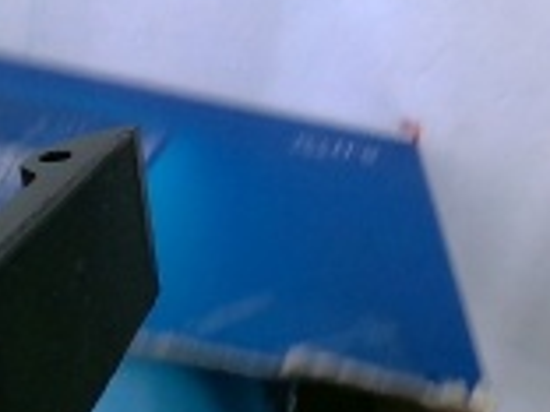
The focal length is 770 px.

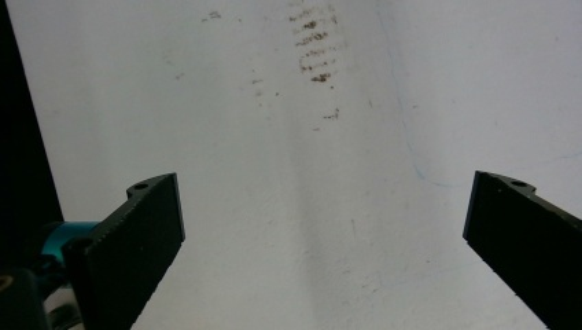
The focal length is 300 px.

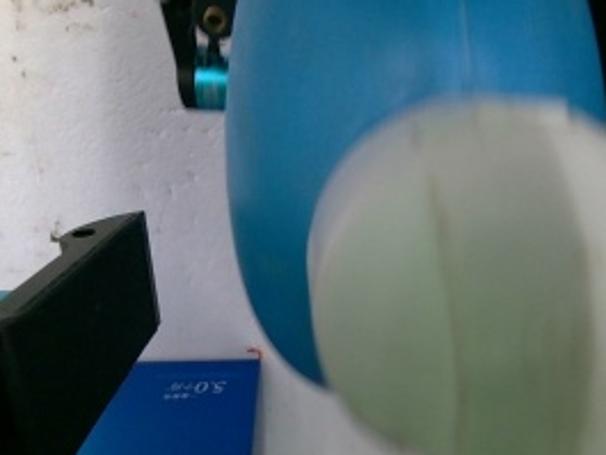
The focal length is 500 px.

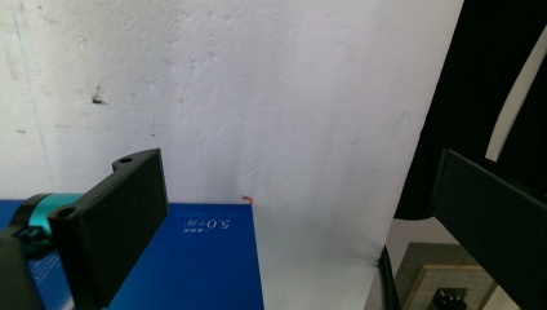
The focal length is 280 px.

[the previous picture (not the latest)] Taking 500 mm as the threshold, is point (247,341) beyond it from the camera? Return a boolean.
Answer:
False
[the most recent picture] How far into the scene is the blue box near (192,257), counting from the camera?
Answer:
The distance between the camera and the blue box near (192,257) comes out to 182 mm.
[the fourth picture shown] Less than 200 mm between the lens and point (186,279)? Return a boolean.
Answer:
True
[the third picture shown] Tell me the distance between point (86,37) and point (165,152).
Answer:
Taking depth into account, point (86,37) and point (165,152) are 69 mm apart.
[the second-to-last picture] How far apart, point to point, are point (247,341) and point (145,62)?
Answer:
The distance from point (247,341) to point (145,62) is 174 mm.
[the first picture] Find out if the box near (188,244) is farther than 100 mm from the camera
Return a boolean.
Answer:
True
